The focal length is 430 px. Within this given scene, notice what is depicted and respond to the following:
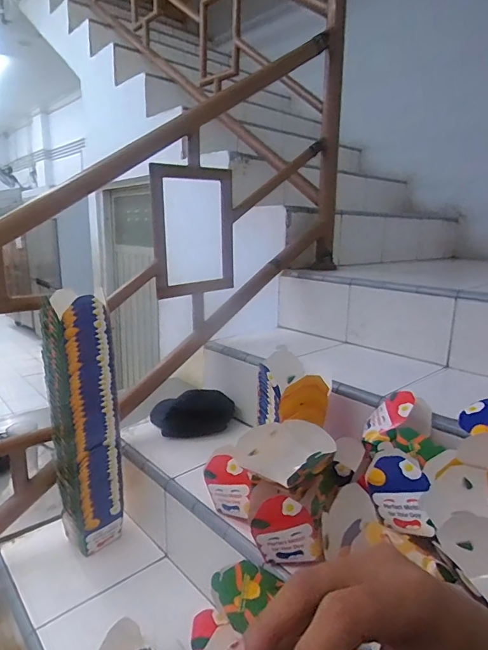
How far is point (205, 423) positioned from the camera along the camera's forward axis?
1123mm

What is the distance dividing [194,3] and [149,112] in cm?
49.0

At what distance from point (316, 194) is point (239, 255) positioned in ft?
1.067

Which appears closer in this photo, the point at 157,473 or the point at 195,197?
the point at 157,473

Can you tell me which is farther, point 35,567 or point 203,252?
point 203,252

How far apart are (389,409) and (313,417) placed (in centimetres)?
13.8

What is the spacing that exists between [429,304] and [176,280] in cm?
66.3

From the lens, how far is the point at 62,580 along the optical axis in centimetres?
85.1

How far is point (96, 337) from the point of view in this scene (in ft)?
2.720

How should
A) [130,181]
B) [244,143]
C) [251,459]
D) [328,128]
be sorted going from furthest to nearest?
[130,181]
[244,143]
[328,128]
[251,459]

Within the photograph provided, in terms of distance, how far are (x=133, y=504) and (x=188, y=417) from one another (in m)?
0.245

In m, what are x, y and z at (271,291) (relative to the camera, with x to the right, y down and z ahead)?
(0.090, -0.110, 1.383)

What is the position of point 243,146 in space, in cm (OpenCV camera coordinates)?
(-0.4, -66.5, 158.2)

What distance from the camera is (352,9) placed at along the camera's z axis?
213.0 cm

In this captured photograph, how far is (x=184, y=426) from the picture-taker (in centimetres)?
112.2

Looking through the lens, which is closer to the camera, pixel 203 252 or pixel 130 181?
pixel 203 252

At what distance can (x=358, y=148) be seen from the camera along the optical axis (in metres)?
2.468

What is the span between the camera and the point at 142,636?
0.669m

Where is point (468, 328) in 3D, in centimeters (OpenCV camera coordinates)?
(52.7, 0.8, 99.9)

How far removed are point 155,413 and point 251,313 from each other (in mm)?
495

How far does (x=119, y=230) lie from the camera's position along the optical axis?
91.72 inches

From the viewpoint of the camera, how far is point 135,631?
673mm

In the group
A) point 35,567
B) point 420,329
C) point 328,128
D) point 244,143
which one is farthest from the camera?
point 244,143
